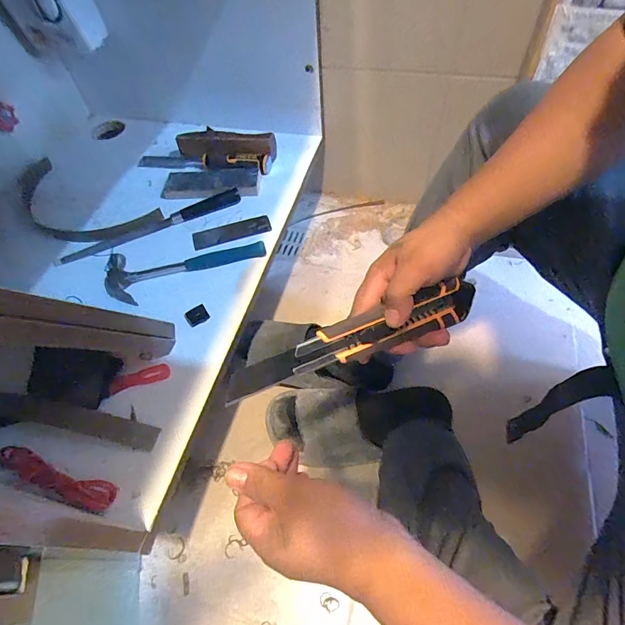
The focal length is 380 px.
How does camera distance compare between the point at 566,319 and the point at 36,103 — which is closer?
the point at 566,319

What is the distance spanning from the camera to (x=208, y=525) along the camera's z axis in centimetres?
56.0

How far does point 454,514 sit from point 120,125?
40.79 inches

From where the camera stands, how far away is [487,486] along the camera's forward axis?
0.59 meters

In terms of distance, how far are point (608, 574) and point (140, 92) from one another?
1.17m

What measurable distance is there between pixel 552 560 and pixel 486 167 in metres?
0.49

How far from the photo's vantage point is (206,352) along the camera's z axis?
53.7 centimetres

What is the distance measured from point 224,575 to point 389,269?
48.1 centimetres

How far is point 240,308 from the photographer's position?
0.57 metres

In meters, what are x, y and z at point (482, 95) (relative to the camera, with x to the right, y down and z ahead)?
(0.329, -0.420, 0.739)

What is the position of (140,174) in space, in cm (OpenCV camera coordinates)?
(-35.6, -28.5, 79.2)

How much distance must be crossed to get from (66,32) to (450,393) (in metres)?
0.98

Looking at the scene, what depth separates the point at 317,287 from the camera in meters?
0.79

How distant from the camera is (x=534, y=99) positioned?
0.53 meters

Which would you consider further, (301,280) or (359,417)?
(301,280)

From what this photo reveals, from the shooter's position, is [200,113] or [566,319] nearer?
[566,319]

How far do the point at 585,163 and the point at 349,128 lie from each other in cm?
57.3

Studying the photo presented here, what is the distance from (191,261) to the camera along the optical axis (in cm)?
62.4

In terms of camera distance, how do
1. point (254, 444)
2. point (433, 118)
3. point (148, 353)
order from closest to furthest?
point (148, 353) < point (254, 444) < point (433, 118)

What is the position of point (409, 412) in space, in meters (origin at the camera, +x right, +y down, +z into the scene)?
(0.134, 0.138, 0.529)

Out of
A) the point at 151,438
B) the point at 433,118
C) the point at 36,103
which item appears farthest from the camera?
the point at 36,103

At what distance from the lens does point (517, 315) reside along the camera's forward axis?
738mm

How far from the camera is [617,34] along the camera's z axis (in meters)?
0.32
